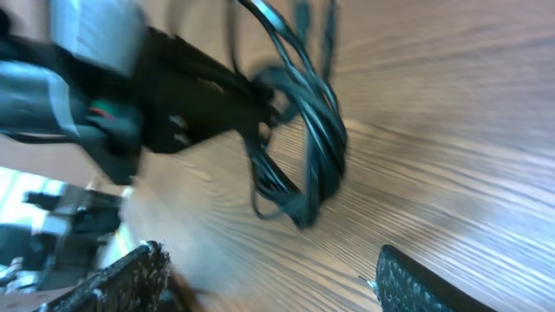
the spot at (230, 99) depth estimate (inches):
6.8
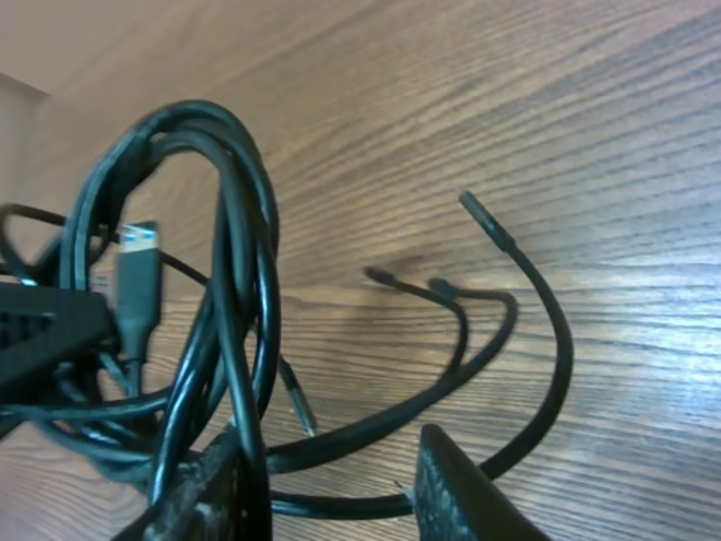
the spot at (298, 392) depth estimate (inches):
12.9
